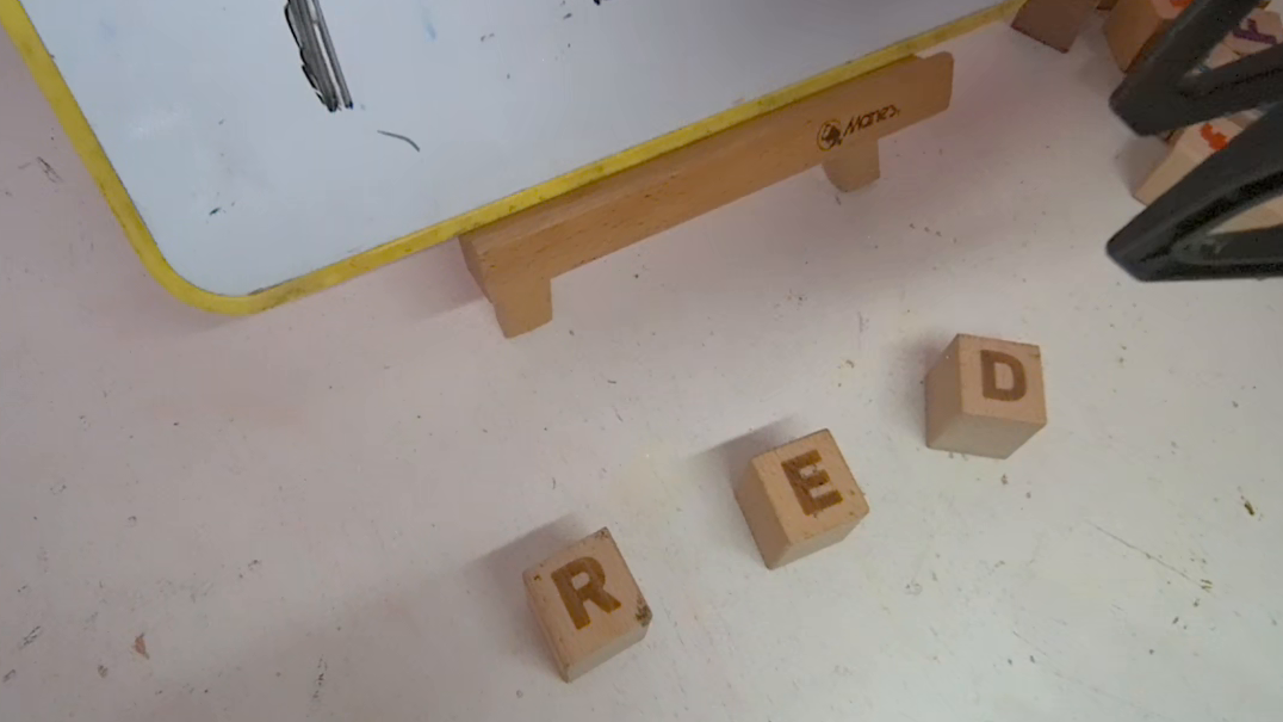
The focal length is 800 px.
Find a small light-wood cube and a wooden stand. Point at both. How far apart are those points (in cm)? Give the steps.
Small light-wood cube: at (583, 597), depth ≈ 23.6 cm
Wooden stand: at (830, 129), depth ≈ 28.3 cm
Gap in the image plane ≈ 16.8 cm
Depth gap = 28.3 - 23.6 = 4.7 cm
Total distance = √(gap in the image plane² + depth gap²) = √(16.8² + 4.7²) = 17.4 cm
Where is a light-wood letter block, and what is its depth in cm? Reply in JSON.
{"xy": [981, 388], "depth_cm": 28.2}
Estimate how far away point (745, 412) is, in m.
0.30
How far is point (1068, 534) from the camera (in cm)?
28.4
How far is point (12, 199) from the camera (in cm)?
31.9
